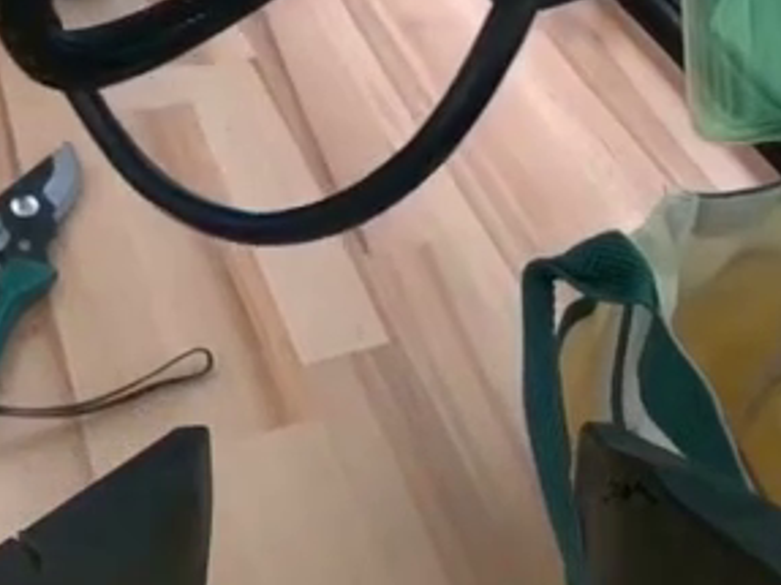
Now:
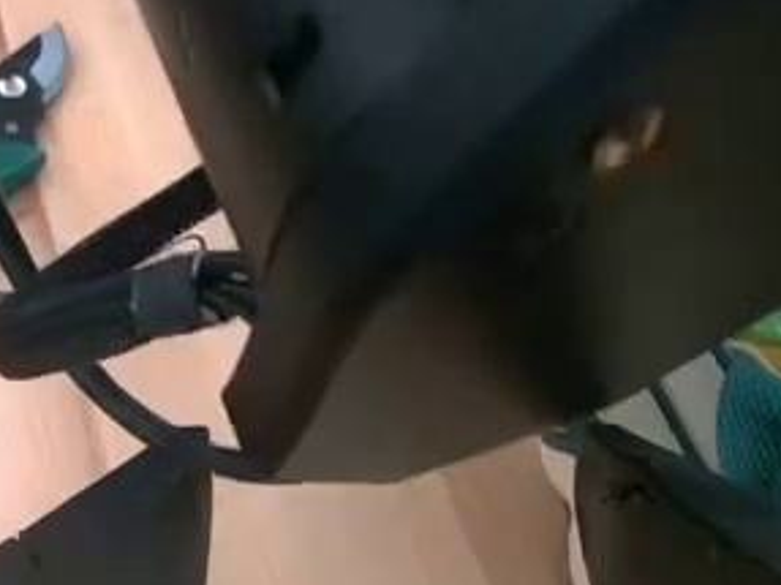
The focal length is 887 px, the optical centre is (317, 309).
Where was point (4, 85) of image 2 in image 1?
[17, 205]
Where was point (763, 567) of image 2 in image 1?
on the gripper
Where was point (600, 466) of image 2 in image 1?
on the gripper
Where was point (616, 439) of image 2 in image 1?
on the gripper
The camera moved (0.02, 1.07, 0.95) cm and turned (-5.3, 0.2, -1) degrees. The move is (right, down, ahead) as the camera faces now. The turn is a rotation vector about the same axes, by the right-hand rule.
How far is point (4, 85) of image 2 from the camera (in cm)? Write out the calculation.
In image 1: (17, 205)
Lens distortion: small
With the camera's turn undone = (17, 205) rotated by (5.3, -0.2, 1) degrees = (11, 115)
Disparity in y = 115 - 85 = 30 px
Pixels from centre = 115 - 309 = -194 px
Depth = (focal length * move down - pixels from centre * move ahead) / disparity = (887 * 1.07 - (-194) * 0.95) / 30 = (949.09 - (-184.3)) / 30 = 1133.39 / 30 = 37.8 cm
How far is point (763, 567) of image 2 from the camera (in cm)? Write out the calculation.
In image 1: it moves with the camera, so can't triangulate
Depth: about 6.9 cm
